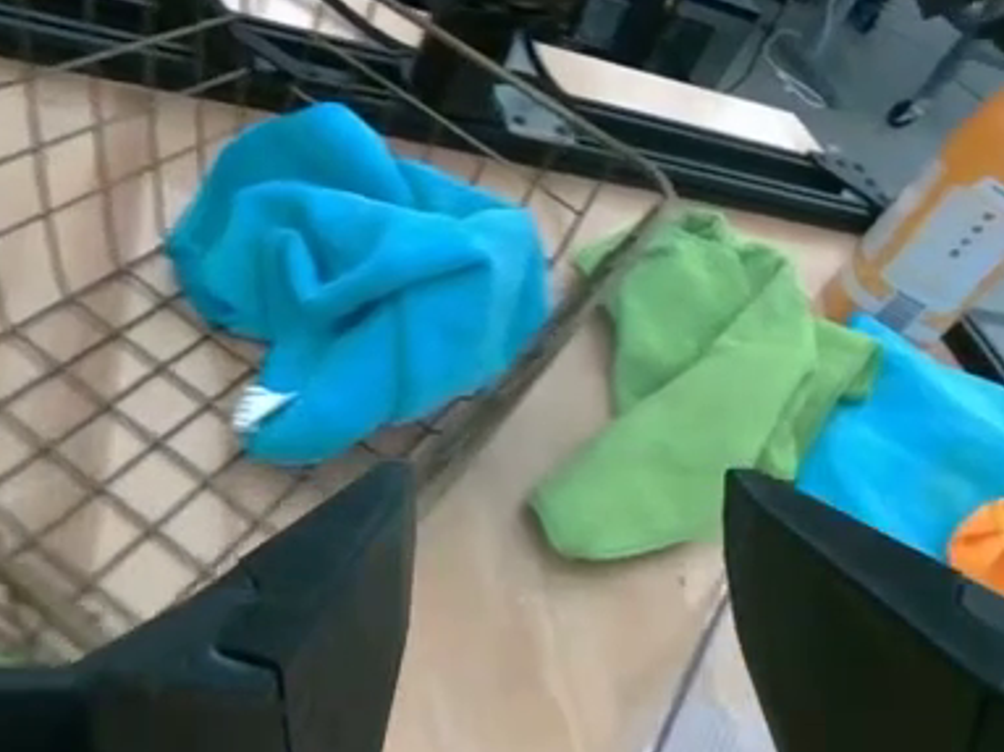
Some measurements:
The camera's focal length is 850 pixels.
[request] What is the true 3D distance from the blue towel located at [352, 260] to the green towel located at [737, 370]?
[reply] Approximately 20.5 centimetres
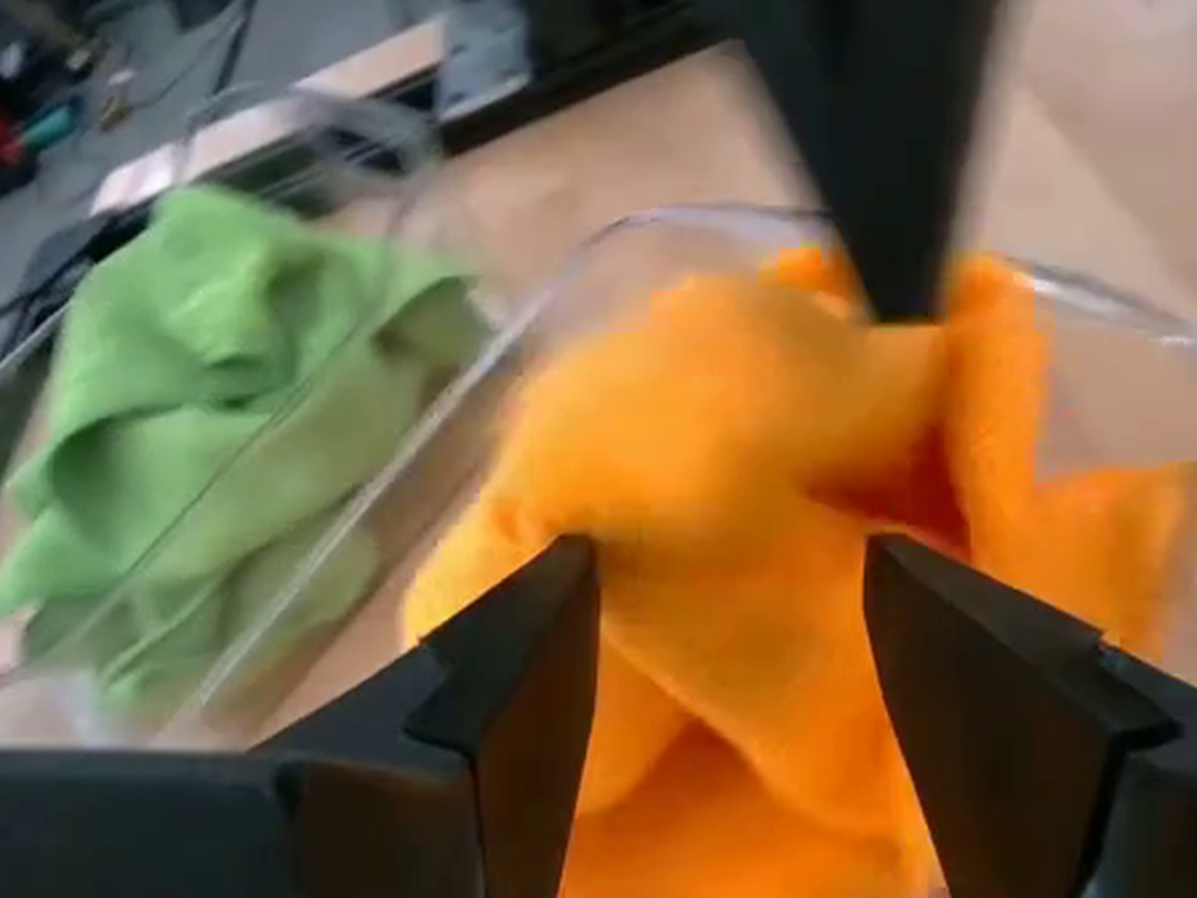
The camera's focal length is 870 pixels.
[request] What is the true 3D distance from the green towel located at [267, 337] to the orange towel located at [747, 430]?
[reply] Approximately 22.7 centimetres
